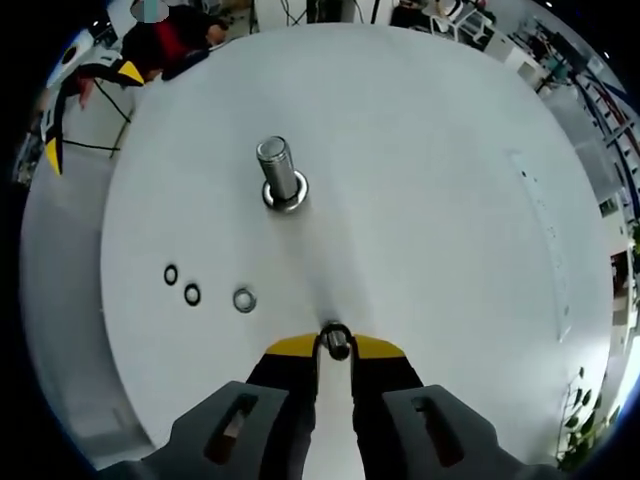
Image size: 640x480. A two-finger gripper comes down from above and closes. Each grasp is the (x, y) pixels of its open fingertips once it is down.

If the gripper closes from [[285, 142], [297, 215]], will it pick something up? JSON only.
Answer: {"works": true}

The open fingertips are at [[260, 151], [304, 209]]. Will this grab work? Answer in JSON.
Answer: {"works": true}

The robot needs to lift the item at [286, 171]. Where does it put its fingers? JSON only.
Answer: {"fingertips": [[251, 188], [310, 167]]}

